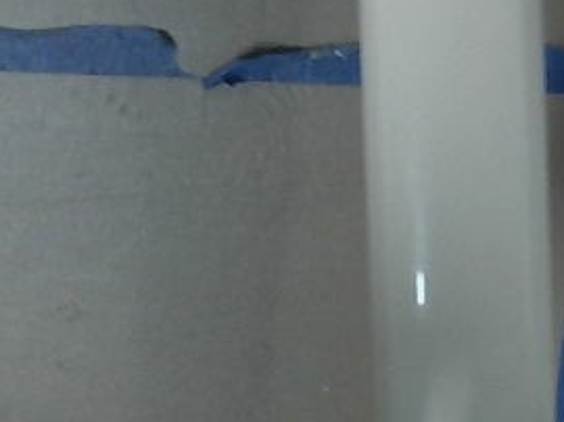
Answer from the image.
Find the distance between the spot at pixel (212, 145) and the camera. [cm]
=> around 19.5 centimeters
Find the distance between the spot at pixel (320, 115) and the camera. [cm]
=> around 18.8 centimeters
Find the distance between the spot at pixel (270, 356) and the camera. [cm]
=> around 21.5 centimeters
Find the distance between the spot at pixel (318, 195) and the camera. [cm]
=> around 19.6 centimeters
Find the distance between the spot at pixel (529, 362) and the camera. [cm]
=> around 11.5 centimeters
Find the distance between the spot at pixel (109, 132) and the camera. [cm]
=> around 19.7 centimeters
